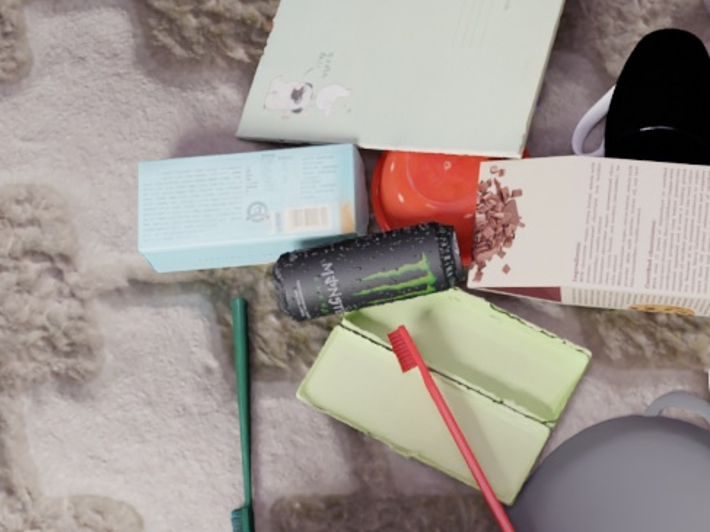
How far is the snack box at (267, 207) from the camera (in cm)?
103.4
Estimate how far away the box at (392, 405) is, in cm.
100.3
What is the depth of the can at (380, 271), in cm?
98.9
